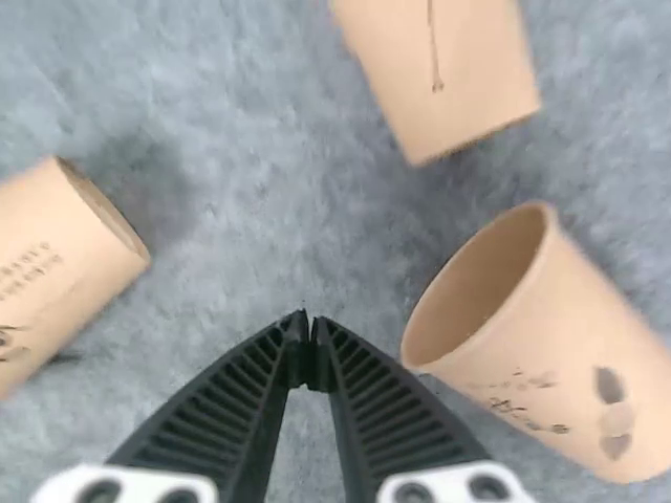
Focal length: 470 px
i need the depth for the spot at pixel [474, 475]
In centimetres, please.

7.6 centimetres

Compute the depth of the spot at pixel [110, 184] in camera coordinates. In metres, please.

0.212 metres

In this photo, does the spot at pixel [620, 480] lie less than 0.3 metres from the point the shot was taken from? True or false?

true

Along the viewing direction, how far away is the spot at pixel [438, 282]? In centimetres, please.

20.6 centimetres

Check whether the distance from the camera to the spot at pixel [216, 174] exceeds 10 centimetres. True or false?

true

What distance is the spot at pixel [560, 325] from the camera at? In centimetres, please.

13.9 centimetres

